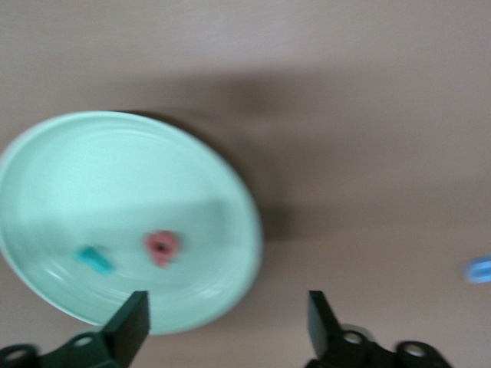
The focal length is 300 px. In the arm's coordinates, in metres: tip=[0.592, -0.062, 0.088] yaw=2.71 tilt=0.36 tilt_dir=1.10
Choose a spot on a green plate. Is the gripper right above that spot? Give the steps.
Green plate: pixel (97, 179)
Going straight down, the gripper lands at: (235, 225)
Gap right in the picture ≈ -0.108 m
Gap up in the picture ≈ 0.034 m
Picture right, in the arm's axes = (cos(yaw), sin(yaw)) = (cos(2.71), sin(2.71)) = (-0.908, 0.418)
Picture up, in the arm's axes = (-sin(yaw), cos(yaw)) = (-0.418, -0.908)
Move = gap right × picture right + gap up × picture up = -0.108 × (-0.908, 0.418) + 0.034 × (-0.418, -0.908) = (0.084, -0.076) m
New position = tip + move = (0.592, -0.062) + (0.084, -0.076) = (0.676, -0.138) m
Distance to move = √(0.084² + (-0.076)²) = 0.113 m
Lined up (within 0.02 m)? 0.113 ≥ 0.02, so no
